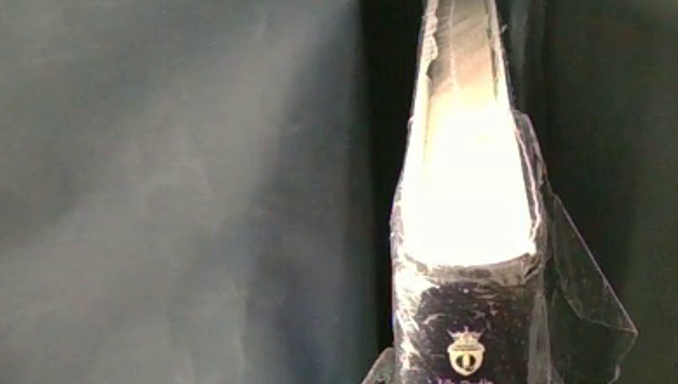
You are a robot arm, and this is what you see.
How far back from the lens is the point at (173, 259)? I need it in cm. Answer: 20.0 cm
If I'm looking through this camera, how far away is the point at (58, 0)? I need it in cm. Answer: 18.2 cm
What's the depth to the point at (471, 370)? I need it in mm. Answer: 86 mm
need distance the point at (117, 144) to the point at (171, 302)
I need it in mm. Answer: 41 mm
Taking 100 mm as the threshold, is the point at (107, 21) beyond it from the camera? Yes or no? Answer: yes
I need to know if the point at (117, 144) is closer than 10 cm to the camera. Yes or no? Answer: no
